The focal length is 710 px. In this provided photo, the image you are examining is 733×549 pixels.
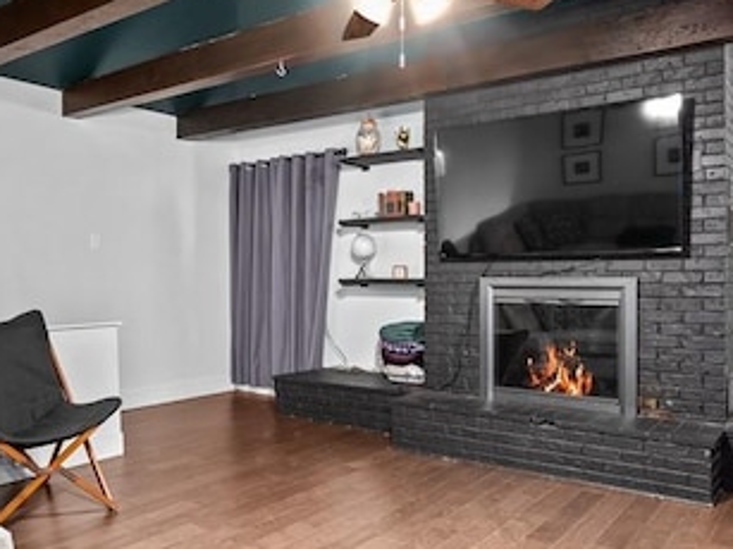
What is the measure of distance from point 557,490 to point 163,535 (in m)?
1.90

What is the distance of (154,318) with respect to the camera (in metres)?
5.72

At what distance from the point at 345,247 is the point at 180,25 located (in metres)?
2.34

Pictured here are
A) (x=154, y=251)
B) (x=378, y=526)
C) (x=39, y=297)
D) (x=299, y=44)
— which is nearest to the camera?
(x=378, y=526)

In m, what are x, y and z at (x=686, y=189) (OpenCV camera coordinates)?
(1.63, -0.43, 3.80)

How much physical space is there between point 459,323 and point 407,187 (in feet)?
4.35

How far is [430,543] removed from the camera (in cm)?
283

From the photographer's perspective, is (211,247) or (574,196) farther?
(211,247)

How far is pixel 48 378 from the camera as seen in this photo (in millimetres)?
3521

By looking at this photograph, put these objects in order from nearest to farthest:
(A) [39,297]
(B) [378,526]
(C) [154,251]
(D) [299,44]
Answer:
(B) [378,526]
(D) [299,44]
(A) [39,297]
(C) [154,251]

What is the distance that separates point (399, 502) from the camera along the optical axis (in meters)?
3.31

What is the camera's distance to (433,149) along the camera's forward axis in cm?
463

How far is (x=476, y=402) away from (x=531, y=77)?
190 cm

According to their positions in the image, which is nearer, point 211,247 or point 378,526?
point 378,526

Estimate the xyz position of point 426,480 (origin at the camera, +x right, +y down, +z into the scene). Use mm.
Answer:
(296, 1063, 3657)

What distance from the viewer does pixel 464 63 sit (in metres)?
4.21

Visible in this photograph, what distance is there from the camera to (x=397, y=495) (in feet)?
11.2

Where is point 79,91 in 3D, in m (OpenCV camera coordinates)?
(-2.05, -1.30, 4.92)

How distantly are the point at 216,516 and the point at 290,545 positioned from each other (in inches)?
18.4

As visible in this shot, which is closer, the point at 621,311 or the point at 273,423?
the point at 621,311

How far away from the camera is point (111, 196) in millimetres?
5387

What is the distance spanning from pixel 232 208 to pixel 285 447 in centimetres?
262

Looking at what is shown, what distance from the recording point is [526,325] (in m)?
4.35
